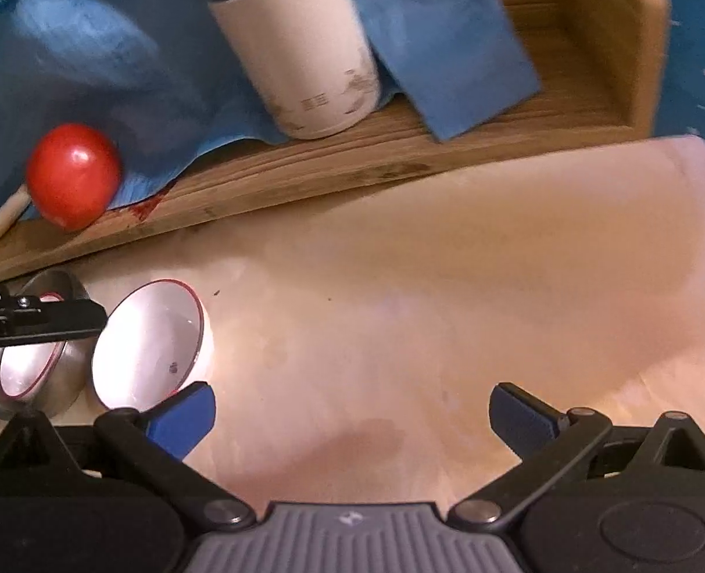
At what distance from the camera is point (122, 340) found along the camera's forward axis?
0.258 m

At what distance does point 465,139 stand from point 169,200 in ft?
0.571

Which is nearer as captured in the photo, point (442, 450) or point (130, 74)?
point (442, 450)

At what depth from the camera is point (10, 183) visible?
30.4 cm

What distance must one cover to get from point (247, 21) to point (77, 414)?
27.7cm

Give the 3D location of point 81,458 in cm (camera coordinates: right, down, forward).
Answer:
(-5.8, 3.7, 7.4)

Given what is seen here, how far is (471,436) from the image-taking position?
0.182 meters

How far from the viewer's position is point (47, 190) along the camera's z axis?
0.223m

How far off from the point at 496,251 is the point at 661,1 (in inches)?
5.80

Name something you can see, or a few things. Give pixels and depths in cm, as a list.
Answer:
- white steel-topped tumbler (295, 36): 17.4 cm

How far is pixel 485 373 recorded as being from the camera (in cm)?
19.5

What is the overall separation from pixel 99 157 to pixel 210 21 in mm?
112

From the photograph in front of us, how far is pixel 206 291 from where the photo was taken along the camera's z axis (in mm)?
279

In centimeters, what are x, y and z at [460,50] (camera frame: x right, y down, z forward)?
(5.5, -11.9, 19.1)

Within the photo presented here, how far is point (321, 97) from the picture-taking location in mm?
201

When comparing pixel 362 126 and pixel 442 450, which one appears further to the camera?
pixel 362 126

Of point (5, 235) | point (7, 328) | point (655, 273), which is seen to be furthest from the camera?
point (5, 235)

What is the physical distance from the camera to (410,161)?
0.199m
